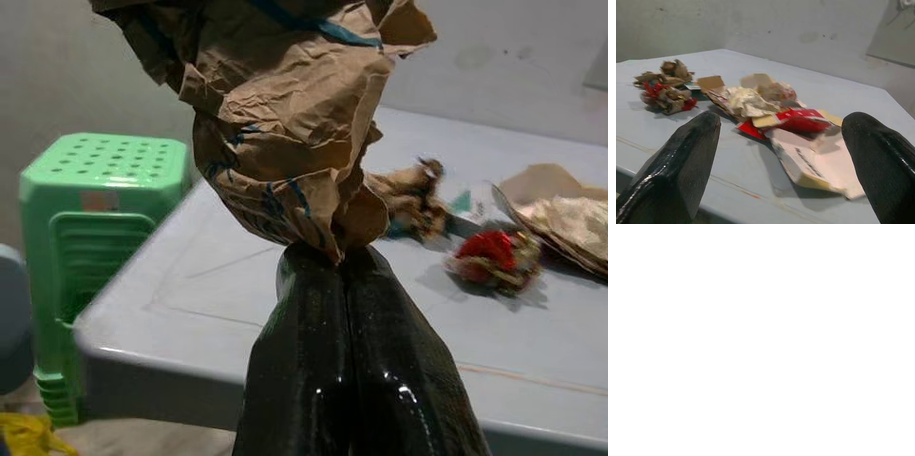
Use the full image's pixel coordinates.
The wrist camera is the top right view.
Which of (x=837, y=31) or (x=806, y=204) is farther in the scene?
(x=837, y=31)

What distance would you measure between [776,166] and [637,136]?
7.18 inches

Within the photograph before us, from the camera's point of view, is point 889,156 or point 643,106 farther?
point 643,106

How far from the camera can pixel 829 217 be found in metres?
0.20

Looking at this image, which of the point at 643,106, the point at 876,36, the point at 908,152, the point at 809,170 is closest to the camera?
the point at 908,152

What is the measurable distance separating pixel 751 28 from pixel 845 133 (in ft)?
2.88

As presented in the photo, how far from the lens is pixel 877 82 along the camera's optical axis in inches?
33.58

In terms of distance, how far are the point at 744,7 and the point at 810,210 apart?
34.61 inches

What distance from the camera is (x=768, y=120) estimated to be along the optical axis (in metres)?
0.30

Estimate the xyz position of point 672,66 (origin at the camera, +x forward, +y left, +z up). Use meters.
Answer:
(0.371, 0.178, 0.082)

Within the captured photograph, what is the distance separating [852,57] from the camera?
0.85m

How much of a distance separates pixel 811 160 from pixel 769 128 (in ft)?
0.24

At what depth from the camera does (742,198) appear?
0.20 meters

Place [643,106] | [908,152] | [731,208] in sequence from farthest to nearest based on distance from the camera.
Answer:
[643,106] → [731,208] → [908,152]

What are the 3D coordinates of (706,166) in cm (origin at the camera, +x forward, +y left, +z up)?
(8.2, 2.5, -2.5)

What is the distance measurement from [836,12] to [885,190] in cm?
92.3

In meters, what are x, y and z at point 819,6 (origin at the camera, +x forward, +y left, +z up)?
(0.828, -0.243, 0.447)

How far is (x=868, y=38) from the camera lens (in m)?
0.82

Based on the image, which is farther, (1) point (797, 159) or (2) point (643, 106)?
(2) point (643, 106)

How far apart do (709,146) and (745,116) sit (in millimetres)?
222

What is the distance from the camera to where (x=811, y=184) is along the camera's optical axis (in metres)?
0.20

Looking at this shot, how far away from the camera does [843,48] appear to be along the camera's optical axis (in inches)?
33.40

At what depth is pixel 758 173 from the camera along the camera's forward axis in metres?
0.23
